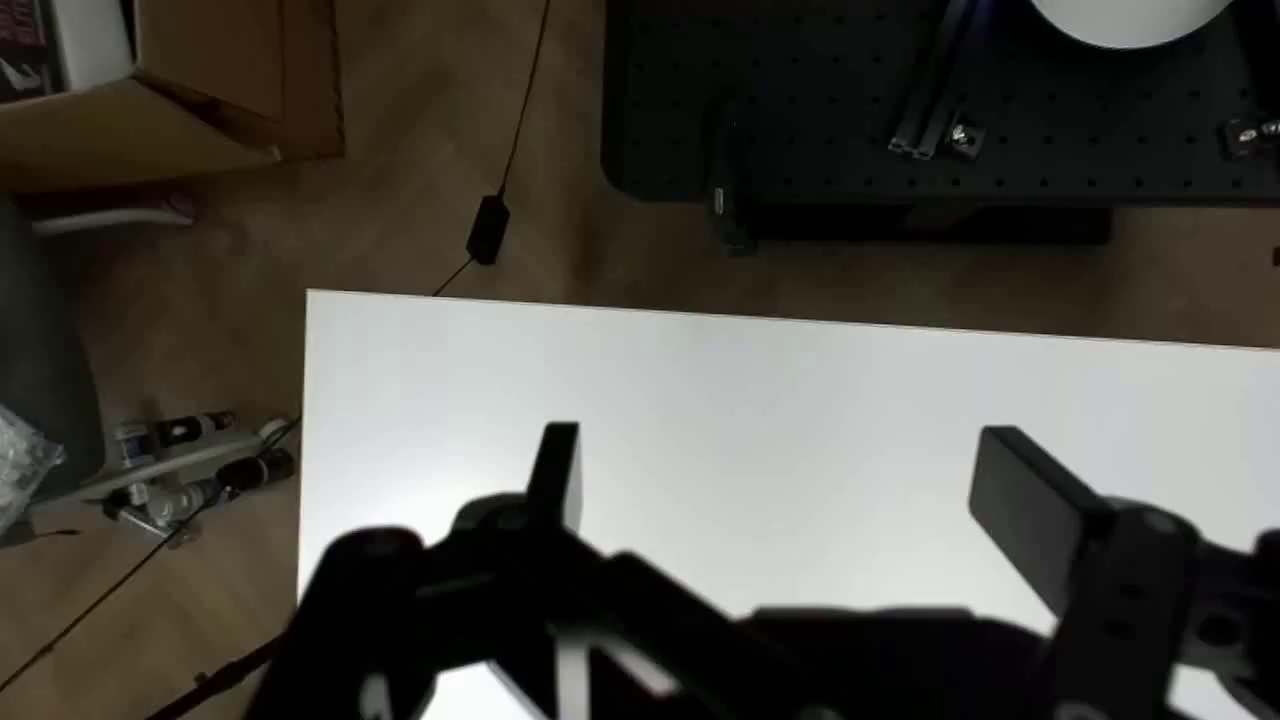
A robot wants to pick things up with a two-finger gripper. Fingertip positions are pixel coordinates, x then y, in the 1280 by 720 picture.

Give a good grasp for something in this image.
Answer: [[681, 165], [771, 178]]

